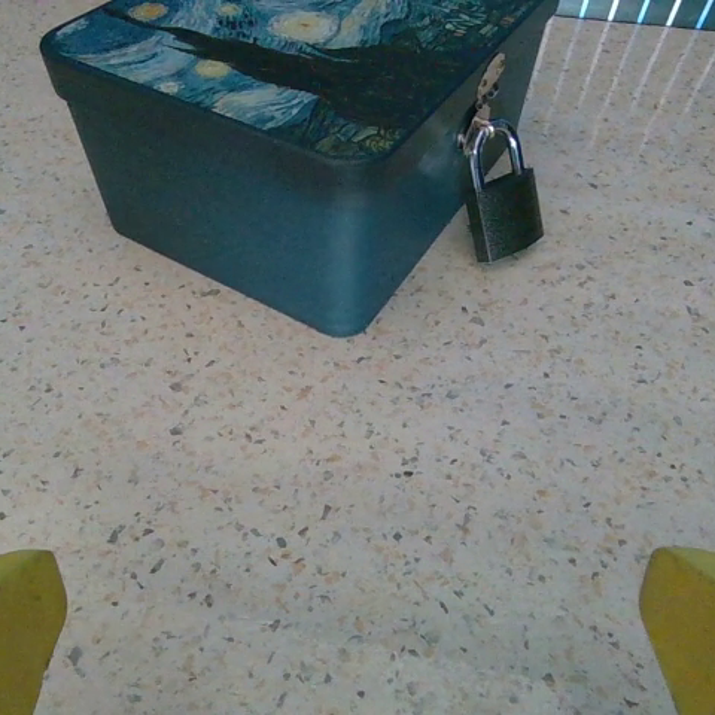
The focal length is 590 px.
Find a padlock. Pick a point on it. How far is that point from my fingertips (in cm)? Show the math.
Where the fingertips would meet: pixel (350, 580), depth ≈ 9.3 cm
Padlock: pixel (504, 204), depth ≈ 22.1 cm
Ahead = object depth - fingertip depth = 22.1 - 9.3 = 12.8 cm
Right of the fingertips ≈ 6.0 cm
Down from the fingertips ≈ -9.5 cm
Straight-line distance = √(ahead² + right² + down²) = √(12.8² + 6.0² + (-9.5)²) = 17.0 cm
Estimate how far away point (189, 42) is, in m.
0.187
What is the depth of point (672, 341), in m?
0.213
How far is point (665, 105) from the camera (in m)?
0.315
